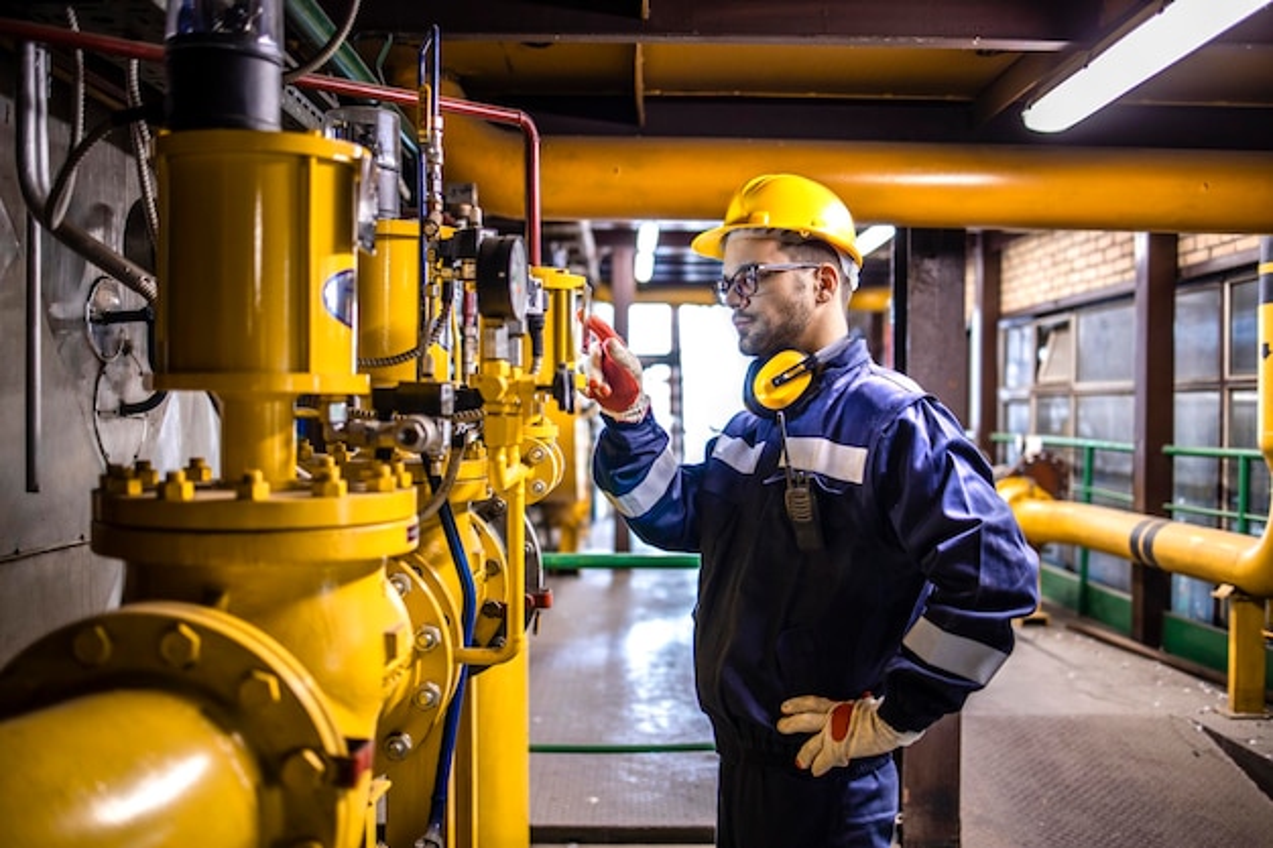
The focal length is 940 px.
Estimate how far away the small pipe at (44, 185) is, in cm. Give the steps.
Edge pixels: (24, 42), (147, 302)
True size ≈ 41.2 cm
Size in pixels = √((147 − 24)² + (302 − 42)²) = 288 px
Distance = focal length × true size / size in pixels = 940 × 41.2 / 288 = 134.5 cm
